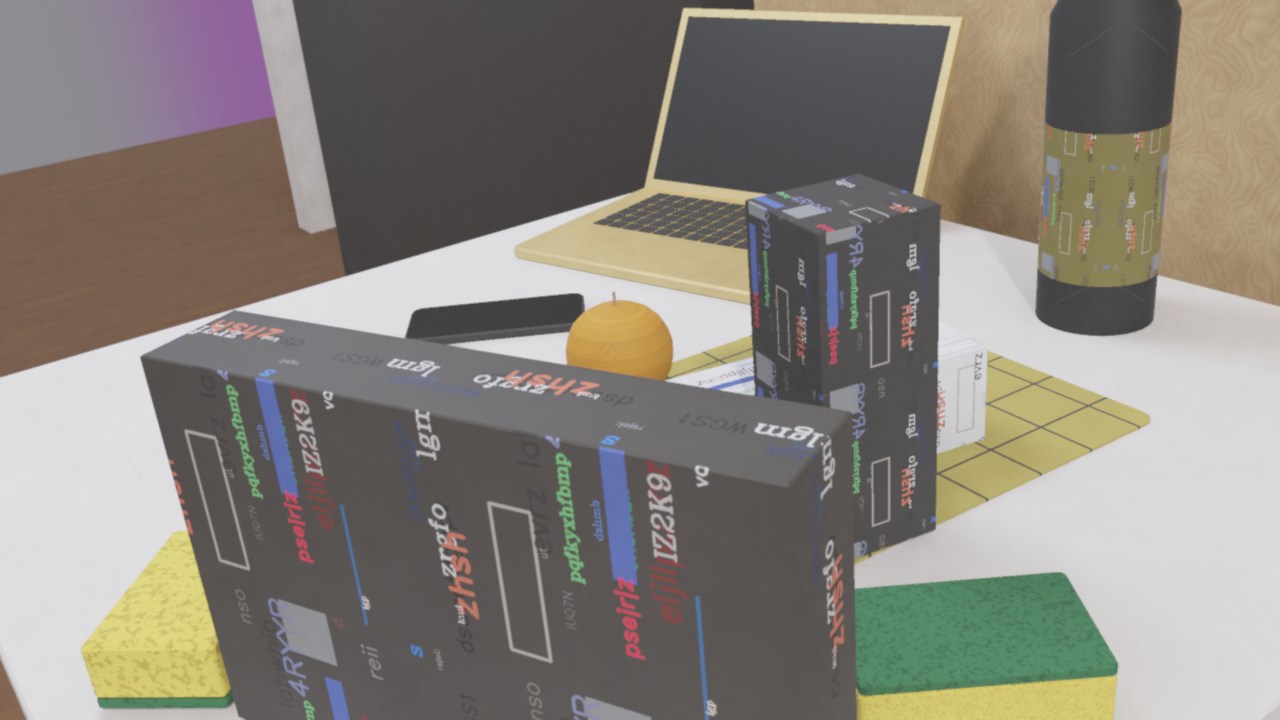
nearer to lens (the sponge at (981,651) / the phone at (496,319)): the sponge
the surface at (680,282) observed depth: 1.09 m
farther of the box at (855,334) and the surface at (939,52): the surface at (939,52)
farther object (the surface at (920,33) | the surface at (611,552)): the surface at (920,33)
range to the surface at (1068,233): 0.92 m
